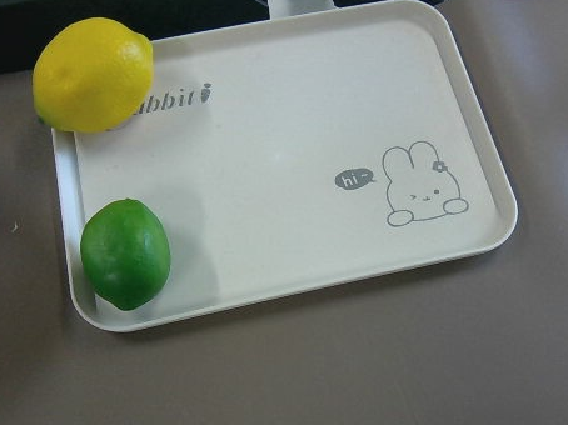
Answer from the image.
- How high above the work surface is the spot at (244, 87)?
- Its height is 0.0 cm.
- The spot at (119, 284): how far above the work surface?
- Its height is 3.8 cm.
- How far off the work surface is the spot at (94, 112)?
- It's 3.6 cm up.
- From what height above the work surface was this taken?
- The camera is at 37.5 cm.
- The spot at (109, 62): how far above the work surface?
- It's 5.5 cm up.
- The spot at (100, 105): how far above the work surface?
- It's 3.9 cm up.
